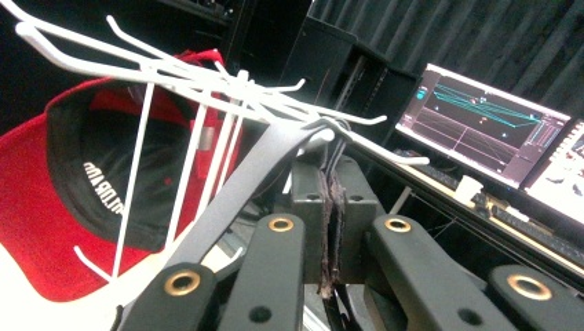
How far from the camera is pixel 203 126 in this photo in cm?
27.0

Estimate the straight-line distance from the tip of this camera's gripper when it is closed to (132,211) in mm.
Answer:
288

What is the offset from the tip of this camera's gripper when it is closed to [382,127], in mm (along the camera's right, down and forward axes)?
(465, -202, 1451)

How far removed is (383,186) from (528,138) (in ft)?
2.934

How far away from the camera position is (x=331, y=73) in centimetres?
152.0

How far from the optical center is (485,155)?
1.324 m

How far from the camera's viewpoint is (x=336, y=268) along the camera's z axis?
0.270 feet

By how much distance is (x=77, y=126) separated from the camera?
11.67 inches

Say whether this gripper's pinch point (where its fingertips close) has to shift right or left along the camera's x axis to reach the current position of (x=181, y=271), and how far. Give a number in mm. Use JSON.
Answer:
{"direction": "left", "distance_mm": 31}

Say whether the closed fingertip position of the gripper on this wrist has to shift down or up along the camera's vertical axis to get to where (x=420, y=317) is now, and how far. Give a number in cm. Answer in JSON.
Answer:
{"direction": "down", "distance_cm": 1.9}

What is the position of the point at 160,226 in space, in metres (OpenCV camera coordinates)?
(-0.140, 0.066, 0.318)

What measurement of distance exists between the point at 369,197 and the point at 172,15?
4.472 feet

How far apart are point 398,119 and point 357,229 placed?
1.501 metres

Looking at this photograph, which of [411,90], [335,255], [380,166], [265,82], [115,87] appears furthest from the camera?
[265,82]

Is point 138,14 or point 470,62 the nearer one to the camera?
point 138,14

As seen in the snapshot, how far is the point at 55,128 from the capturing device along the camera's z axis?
0.281 metres

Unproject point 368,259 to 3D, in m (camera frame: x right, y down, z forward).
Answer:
(0.020, 0.025, 0.078)

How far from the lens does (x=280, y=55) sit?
5.122 ft

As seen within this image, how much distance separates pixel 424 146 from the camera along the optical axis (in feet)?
4.807

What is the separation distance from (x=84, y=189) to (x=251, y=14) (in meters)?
1.346

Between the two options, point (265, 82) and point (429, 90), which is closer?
point (429, 90)

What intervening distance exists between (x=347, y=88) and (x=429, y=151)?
0.713m

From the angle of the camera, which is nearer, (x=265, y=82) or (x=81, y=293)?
(x=81, y=293)

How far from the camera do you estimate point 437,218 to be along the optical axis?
5.552 ft

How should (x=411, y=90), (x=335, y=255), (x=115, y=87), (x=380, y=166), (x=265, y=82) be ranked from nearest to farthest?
(x=335, y=255), (x=115, y=87), (x=380, y=166), (x=411, y=90), (x=265, y=82)

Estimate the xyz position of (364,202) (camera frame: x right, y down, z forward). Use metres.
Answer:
(0.019, 0.010, 0.078)

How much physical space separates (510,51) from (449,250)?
3.705ft
